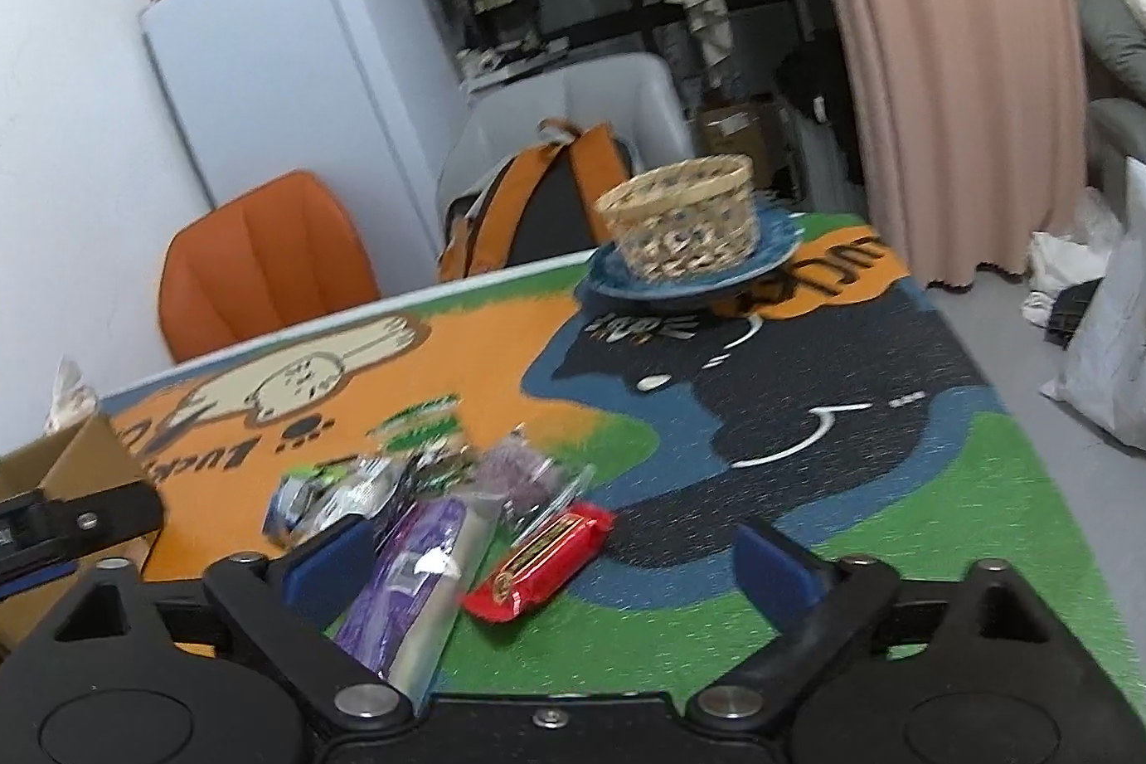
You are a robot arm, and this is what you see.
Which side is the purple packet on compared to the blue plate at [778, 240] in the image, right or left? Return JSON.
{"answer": "left"}
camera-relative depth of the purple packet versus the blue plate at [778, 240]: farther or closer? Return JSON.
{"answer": "closer"}
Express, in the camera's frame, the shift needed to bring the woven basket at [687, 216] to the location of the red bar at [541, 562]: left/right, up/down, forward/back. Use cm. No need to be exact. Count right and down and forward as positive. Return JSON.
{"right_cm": -9, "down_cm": 17, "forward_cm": -13}
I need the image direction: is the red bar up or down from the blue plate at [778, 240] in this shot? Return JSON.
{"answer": "down"}
